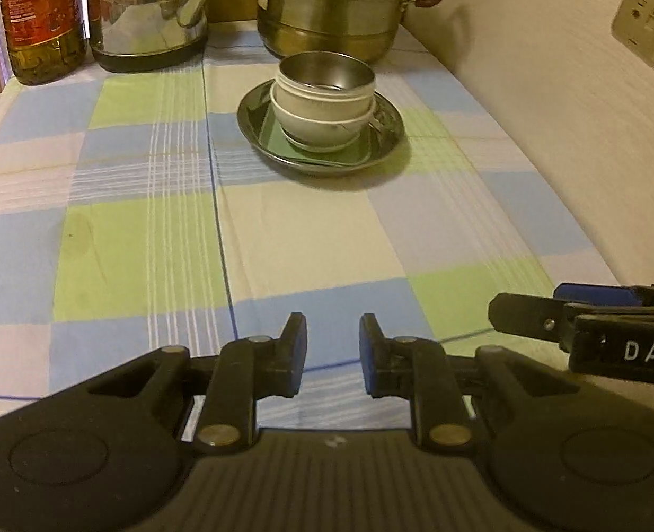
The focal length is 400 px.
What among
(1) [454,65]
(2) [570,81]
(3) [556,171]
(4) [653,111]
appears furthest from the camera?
(1) [454,65]

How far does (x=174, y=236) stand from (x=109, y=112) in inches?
10.65

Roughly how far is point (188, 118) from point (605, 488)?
573 millimetres

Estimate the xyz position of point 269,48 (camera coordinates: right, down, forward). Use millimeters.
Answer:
(-104, -379, 614)

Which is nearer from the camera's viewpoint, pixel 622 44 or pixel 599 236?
pixel 622 44

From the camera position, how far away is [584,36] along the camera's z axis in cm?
38.8

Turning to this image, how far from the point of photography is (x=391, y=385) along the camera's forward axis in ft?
0.33

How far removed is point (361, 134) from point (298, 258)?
20.3 centimetres

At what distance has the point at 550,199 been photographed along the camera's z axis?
50.1cm

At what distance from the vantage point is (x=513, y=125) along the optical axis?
0.58 metres

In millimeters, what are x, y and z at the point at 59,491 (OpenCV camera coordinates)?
(-41, 36, 43)

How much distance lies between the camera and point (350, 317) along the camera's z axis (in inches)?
14.11

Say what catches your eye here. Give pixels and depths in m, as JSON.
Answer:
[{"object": "round metal plate", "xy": [388, 139], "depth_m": 0.478}, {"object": "steel kettle", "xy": [150, 12], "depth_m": 0.485}, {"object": "steel-lined bowl", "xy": [327, 73], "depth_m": 0.447}, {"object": "green plate", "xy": [274, 137], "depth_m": 0.485}, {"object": "tablecloth", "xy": [293, 240], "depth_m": 0.401}]

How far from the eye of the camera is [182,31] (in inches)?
21.12

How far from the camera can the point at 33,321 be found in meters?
0.30

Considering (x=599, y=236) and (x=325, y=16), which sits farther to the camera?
(x=325, y=16)

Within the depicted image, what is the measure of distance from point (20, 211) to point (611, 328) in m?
0.54

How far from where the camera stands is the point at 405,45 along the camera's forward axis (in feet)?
2.40
